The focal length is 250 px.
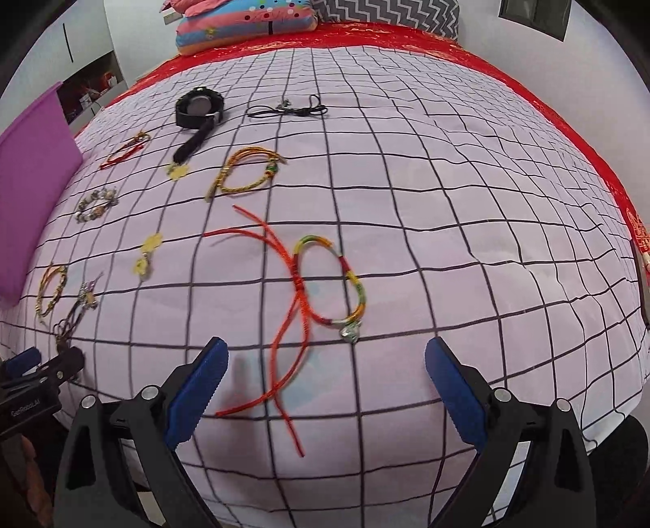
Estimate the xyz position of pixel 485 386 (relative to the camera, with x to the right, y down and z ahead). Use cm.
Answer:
(5.6, 3.8, 6.9)

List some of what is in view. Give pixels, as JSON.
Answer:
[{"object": "red string bracelet", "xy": [321, 293]}]

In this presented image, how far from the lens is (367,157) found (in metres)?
0.196

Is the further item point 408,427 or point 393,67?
point 393,67

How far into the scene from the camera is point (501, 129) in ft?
0.805

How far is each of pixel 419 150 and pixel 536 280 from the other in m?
0.156

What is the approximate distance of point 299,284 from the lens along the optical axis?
0.135 meters

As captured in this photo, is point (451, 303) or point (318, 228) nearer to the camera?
point (451, 303)

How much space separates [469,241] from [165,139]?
1.177ft

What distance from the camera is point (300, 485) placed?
0.100 m

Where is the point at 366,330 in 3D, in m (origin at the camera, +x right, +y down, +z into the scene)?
(0.021, 0.028, 0.127)

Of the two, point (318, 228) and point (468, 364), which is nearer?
point (468, 364)

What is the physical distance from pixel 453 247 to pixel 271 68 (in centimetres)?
48.5

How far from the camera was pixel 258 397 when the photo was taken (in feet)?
0.375

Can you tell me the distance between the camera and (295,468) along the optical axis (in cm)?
10.3

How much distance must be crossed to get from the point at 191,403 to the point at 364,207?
0.156 meters

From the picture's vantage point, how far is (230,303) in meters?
0.135

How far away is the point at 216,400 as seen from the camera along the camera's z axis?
4.44 inches
